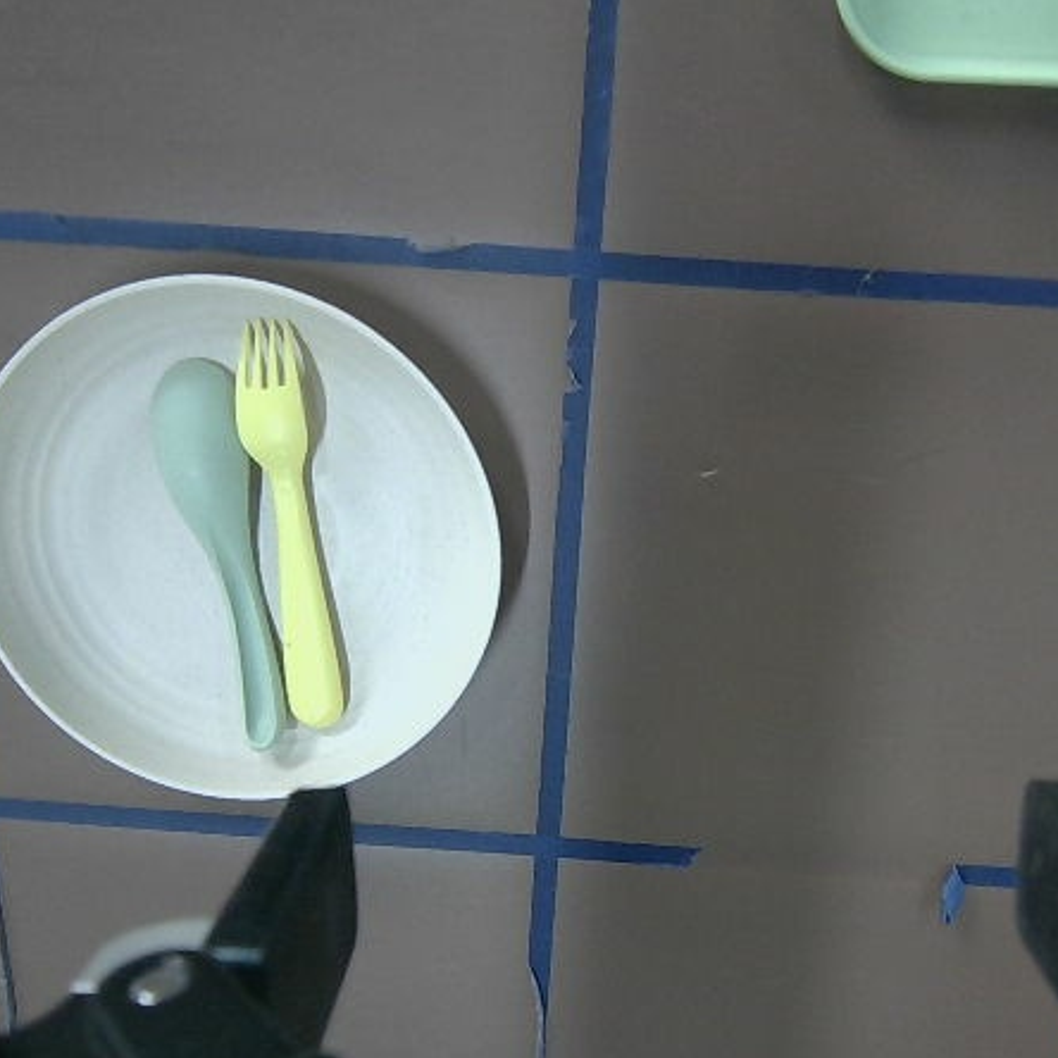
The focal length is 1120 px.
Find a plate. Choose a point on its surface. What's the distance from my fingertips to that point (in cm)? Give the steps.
Where the fingertips would meet: pixel (683, 815), depth ≈ 15.9 cm
Plate: pixel (94, 589), depth ≈ 43.0 cm
Ahead = object depth - fingertip depth = 43.0 - 15.9 = 27.1 cm
Right of the fingertips ≈ -20.8 cm
Down from the fingertips ≈ -2.1 cm
Total distance = sqrt(ahead^2 + right^2 + down^2) = sqrt(27.1^2 + (-20.8)^2 + (-2.1)^2) = 34.2 cm
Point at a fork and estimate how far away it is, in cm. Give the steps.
Pixel: (268, 382)
Edges: (259, 319), (313, 726)
Apparent span = sqrt((313 - 259)^2 + (726 - 319)^2) = 411 px
Actual span ≈ 15.3 cm
Distance = focal length * actual span / apparent span = 1120 * 15.3 / 411 = 41.7 cm
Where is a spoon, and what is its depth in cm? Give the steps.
Pixel: (198, 453)
Edges: (183, 362), (256, 746)
Apparent span = sqrt((256 - 183)^2 + (746 - 362)^2) = 391 px
Actual span ≈ 14.7 cm
Distance = focal length * actual span / apparent span = 1120 * 14.7 / 391 = 42.1 cm
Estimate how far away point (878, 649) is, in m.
0.43
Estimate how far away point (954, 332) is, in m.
0.40
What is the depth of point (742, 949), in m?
0.47
